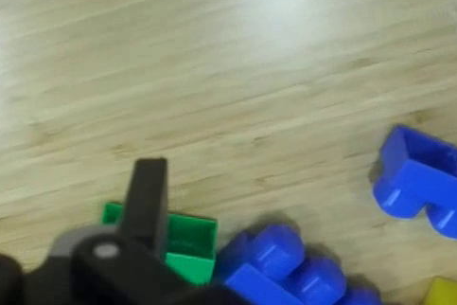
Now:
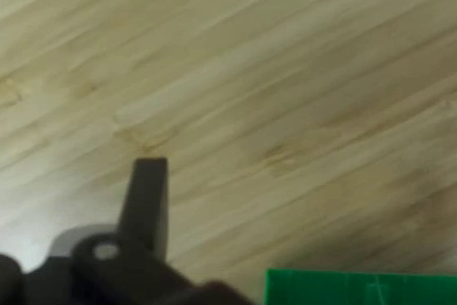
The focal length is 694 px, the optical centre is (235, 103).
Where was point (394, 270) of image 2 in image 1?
[171, 210]
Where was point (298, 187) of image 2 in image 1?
[127, 166]
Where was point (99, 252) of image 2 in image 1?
on the gripper
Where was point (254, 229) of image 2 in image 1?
[101, 182]
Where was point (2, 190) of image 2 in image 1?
out of view
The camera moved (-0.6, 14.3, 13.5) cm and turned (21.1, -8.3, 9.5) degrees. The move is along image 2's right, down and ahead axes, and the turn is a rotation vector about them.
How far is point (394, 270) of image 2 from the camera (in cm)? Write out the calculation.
Match in image 1: (171, 210)
Lens distortion: small
Corrected for the turn = (171, 210) rotated by (-21.1, 8.3, -9.5) degrees = (315, 502)
Shift in y = 502 - 270 = 232 px
Pixels from centre = 502 - 103 = 399 px
Depth = (focal length * move down - pixels from centre * move ahead) / shift = (694 * 14.3 - 399 * 13.5) / 232 = (9924.2 - 5386.5) / 232 = 4537.7 / 232 = 19.6 cm
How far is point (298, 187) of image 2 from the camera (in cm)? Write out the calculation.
Match in image 1: (127, 166)
Lens distortion: small
Corrected for the turn = (127, 166) rotated by (-21.1, 8.3, -9.5) degrees = (259, 453)
Shift in y = 453 - 187 = 266 px
Pixels from centre = 453 - 103 = 350 px
Depth = (focal length * move down - pixels from centre * move ahead) / shift = (694 * 14.3 - 350 * 13.5) / 266 = (9924.2 - 4725) / 266 = 5199.2 / 266 = 19.5 cm
